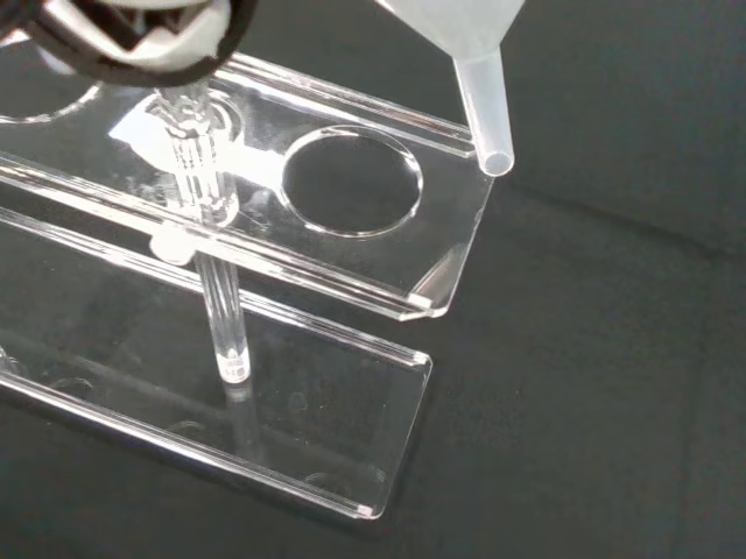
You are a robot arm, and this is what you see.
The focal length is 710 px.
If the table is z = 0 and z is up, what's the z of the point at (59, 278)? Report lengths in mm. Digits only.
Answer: 0
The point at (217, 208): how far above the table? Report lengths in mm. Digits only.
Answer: 184
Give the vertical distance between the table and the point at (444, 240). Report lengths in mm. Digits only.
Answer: 187
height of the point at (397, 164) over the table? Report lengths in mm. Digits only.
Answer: 185
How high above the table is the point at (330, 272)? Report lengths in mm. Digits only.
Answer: 184
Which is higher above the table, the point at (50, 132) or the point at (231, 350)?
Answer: point at (50, 132)
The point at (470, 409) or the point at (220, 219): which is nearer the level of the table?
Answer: point at (470, 409)
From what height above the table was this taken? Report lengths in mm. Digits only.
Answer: 363
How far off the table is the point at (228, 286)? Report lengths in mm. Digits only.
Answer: 95
